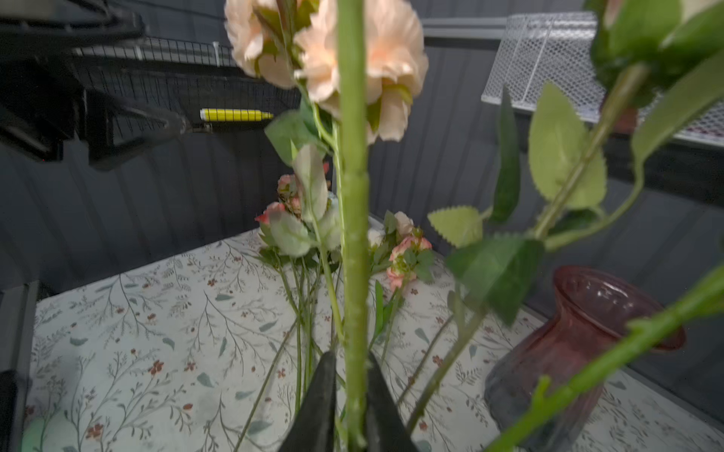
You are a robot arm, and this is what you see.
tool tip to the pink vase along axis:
0.15 m
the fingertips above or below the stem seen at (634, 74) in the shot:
below
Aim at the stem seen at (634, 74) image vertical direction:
up
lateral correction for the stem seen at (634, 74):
right 0.10 m
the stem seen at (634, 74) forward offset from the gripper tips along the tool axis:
0.04 m
